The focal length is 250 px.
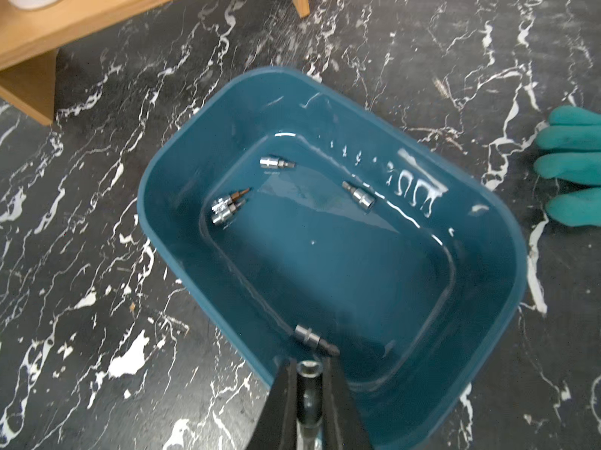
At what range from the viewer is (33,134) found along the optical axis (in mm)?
343

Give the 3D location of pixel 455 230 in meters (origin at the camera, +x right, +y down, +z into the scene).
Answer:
(0.115, 0.004, 0.181)

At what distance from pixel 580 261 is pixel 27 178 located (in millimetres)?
567

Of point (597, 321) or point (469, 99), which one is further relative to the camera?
point (469, 99)

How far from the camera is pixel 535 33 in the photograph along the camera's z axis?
0.833 feet

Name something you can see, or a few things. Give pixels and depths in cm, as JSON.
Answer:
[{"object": "teal-blue storage box", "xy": [178, 164], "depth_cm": 21.6}]

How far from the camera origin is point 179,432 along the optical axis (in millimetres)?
199

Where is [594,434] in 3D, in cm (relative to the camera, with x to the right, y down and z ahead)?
(18.9, 12.6, 15.3)

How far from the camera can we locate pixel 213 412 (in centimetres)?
19.9

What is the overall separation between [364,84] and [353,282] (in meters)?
0.20

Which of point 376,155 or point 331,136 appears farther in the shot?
point 331,136

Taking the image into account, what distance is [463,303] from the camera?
0.571 ft

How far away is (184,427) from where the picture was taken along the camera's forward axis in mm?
200

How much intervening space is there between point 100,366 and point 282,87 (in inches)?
10.97

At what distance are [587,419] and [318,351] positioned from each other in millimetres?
180

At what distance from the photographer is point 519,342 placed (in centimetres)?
17.5

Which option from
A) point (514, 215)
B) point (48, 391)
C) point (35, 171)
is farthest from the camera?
point (35, 171)

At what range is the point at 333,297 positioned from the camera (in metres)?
0.21
